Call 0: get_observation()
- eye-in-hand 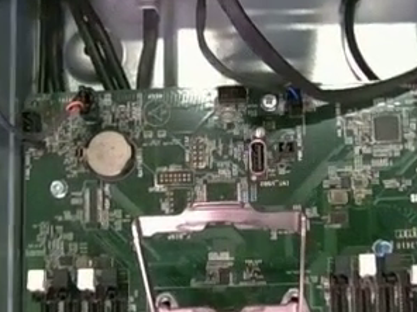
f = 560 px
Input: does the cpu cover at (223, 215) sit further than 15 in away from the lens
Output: nope
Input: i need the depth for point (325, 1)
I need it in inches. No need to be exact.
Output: 11 in
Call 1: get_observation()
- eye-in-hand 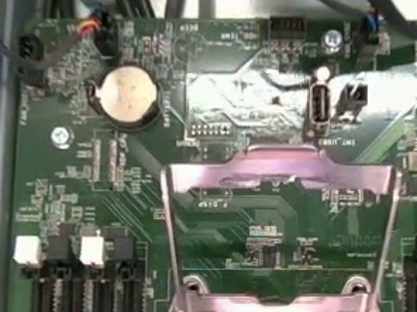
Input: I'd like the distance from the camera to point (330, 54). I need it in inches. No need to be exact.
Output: 8 in
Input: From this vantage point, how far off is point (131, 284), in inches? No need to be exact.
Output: 7 in
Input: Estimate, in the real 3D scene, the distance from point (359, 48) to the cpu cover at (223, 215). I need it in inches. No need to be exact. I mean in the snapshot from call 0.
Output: 4 in
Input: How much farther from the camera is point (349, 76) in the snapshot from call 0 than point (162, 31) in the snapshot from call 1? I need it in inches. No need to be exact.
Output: 2 in
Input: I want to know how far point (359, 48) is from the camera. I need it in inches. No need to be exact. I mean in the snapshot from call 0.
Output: 10 in
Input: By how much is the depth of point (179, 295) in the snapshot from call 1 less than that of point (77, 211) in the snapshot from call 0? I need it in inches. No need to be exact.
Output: 3 in
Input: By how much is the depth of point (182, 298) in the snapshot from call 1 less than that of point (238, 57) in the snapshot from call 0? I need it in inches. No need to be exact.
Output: 4 in
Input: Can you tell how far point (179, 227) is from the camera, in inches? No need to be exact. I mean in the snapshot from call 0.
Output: 9 in
